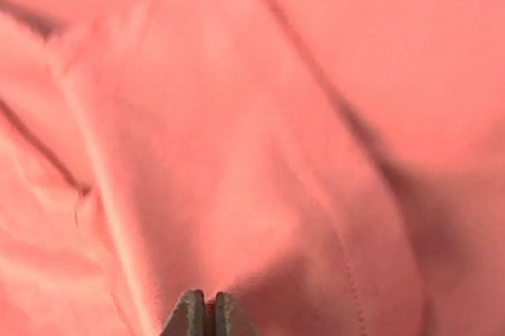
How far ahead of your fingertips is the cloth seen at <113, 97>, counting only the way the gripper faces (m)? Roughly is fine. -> 0.11m
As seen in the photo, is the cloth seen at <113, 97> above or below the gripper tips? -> above
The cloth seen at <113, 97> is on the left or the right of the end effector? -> left
